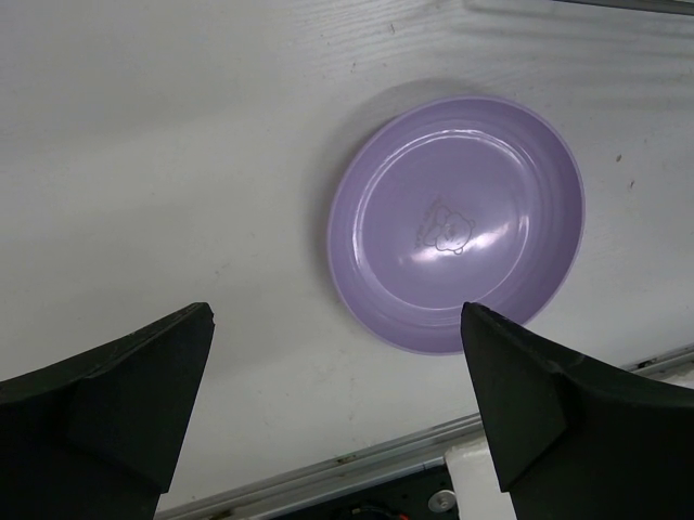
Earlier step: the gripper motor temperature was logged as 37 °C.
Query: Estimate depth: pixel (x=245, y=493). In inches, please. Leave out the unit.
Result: 15.7
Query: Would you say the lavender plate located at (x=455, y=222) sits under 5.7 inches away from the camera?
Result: no
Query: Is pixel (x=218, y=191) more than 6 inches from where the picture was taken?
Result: yes
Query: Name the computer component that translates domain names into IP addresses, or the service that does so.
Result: The Domain Name System (DNS)
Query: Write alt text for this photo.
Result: A round purple plate with a small cartoon animal drawing sits on a white surface, seen between two dark gripper jaws.
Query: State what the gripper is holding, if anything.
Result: Nothing; the jaws are open.
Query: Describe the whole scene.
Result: A shallow, shiny purple plate with a faint cartoon animal design rests on a scuffed white surface. Two black gripper jaws reach in from the lower corners. A metal rail runs along the surface's edge at the bottom, with a dark part and a screw just beyond it.
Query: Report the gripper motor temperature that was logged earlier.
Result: The gripper motor temperature was logged as 37 °C.
